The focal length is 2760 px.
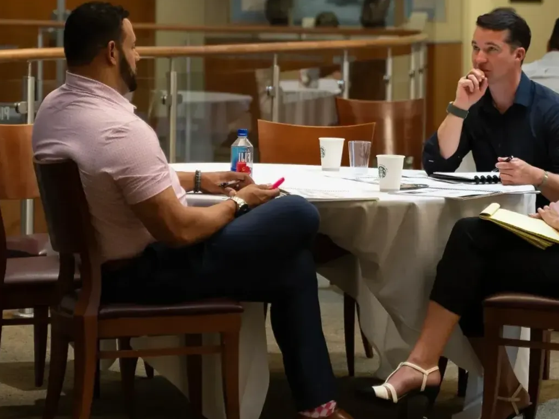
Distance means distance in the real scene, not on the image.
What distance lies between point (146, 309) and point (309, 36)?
1540cm

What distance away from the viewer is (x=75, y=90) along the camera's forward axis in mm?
7246

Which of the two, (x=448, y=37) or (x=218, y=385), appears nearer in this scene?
(x=218, y=385)

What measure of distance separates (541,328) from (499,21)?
1.59m

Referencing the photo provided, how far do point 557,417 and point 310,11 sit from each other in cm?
1465

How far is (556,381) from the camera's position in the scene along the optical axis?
31.2ft

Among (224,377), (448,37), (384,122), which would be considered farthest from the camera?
(448,37)

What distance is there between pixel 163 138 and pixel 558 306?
587cm

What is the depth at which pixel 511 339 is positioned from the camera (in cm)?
747

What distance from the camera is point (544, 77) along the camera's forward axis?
11875mm

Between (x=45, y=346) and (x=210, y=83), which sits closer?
(x=45, y=346)

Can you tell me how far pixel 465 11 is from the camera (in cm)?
2250

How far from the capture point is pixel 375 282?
7.83 metres

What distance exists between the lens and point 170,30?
22781 millimetres

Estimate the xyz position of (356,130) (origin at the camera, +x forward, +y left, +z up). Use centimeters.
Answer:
(1067, -30, 31)

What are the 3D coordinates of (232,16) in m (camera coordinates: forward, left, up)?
(23.37, 0.40, 1.63)

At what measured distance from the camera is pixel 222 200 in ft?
25.5

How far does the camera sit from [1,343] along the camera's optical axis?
408 inches

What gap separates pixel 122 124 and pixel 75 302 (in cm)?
51

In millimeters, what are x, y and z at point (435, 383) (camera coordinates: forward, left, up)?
(7657, -432, -484)

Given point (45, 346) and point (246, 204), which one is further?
point (45, 346)

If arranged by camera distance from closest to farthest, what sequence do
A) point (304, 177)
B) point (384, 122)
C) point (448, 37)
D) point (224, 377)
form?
point (224, 377), point (304, 177), point (384, 122), point (448, 37)

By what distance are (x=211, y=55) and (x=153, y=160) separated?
642cm
